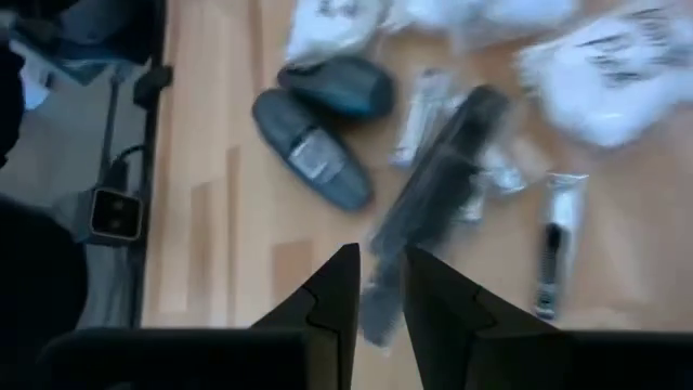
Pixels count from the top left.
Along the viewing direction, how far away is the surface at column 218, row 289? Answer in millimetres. ~282 millimetres
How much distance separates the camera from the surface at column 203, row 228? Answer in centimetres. ~30.7 centimetres
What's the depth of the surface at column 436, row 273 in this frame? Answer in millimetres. ~82 millimetres
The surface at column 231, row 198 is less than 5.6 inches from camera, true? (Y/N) N
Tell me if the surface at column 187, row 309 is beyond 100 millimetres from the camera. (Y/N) Y
